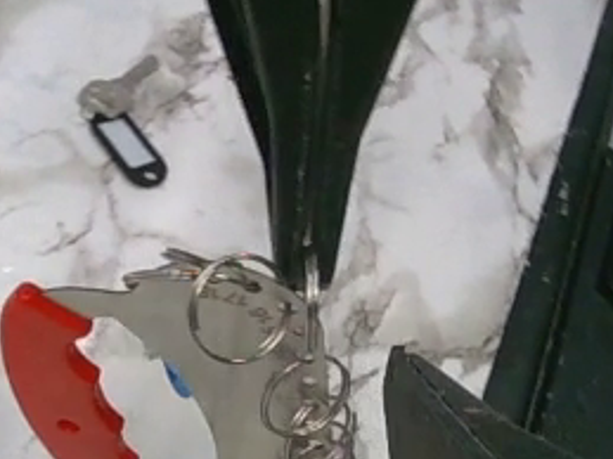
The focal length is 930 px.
Is the spot at (119, 382) farther from the camera than the spot at (514, 27), or is it the other way around?
[1] the spot at (514, 27)
[2] the spot at (119, 382)
-> [1] the spot at (514, 27)
From the spot at (514, 27), how far is the spot at (299, 330)?
[1] 22 centimetres
[2] 43 centimetres
[3] 83 centimetres
[4] 161 centimetres
-> [2] 43 centimetres
How much distance separates the camera from the spot at (467, 415)?
[1] 12 centimetres
[2] 18 centimetres
-> [1] 12 centimetres
